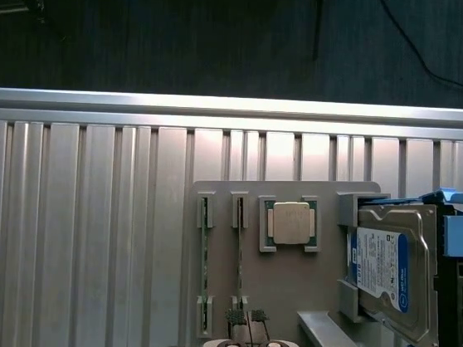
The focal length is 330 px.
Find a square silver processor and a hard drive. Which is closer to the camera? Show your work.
Square silver processor: at (292, 218), depth ≈ 34.0 cm
Hard drive: at (411, 285), depth ≈ 23.0 cm
Comparison: 23.0 < 34.0
Closer: hard drive
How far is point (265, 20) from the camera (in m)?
1.238
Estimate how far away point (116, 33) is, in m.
1.214
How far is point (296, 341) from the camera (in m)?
0.350
